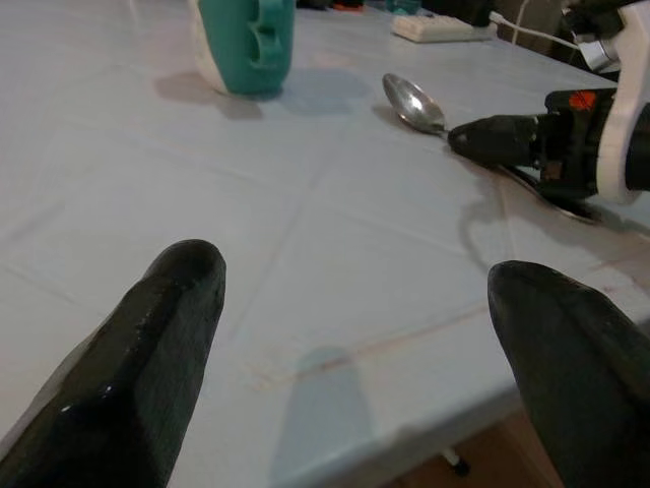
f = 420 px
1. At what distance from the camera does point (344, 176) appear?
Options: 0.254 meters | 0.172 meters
0.254 meters
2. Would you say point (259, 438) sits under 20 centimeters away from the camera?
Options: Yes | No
Yes
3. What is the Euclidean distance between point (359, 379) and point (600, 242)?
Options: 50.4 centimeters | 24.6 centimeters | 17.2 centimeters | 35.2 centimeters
17.2 centimeters
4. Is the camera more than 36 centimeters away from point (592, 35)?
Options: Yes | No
No
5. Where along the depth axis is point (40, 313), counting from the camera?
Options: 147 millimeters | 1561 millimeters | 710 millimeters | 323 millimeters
147 millimeters
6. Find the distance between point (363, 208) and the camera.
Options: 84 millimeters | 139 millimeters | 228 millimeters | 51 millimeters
228 millimeters
